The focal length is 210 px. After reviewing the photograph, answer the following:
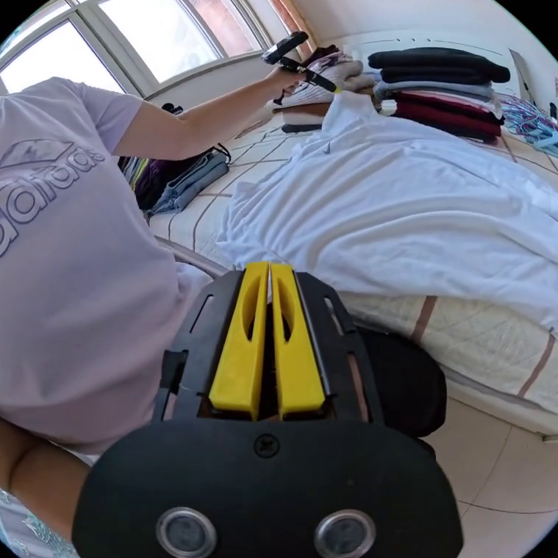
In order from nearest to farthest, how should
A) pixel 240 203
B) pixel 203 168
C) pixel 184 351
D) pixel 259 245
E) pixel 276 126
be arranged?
pixel 184 351 → pixel 259 245 → pixel 240 203 → pixel 203 168 → pixel 276 126

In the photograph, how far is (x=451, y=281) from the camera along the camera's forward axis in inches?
7.86

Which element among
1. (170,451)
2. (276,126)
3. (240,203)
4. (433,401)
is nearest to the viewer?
(170,451)

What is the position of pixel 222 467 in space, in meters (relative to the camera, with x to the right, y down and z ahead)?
(-0.014, 0.046, 0.036)

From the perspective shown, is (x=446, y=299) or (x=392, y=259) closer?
(x=446, y=299)

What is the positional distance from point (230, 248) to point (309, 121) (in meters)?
0.591

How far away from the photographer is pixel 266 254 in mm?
377

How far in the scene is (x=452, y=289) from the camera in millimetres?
197

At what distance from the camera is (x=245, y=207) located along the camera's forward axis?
0.456m

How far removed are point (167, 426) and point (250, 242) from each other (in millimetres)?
385

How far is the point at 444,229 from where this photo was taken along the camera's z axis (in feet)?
0.756

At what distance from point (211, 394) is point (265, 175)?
0.586m

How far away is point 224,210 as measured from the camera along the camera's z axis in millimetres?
507

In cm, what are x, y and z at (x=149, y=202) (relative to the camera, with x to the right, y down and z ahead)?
(-52.1, -31.8, 71.3)

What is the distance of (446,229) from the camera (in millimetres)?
229

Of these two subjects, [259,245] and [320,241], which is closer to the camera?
[320,241]

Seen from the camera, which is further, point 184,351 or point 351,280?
point 351,280

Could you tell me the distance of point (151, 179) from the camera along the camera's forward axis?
608 millimetres

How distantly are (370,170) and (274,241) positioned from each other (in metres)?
0.247

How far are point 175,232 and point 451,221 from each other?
73.0 centimetres

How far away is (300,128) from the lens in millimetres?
690

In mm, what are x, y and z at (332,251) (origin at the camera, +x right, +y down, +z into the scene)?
(79, -40, 298)

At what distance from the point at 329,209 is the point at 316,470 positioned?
0.353 metres
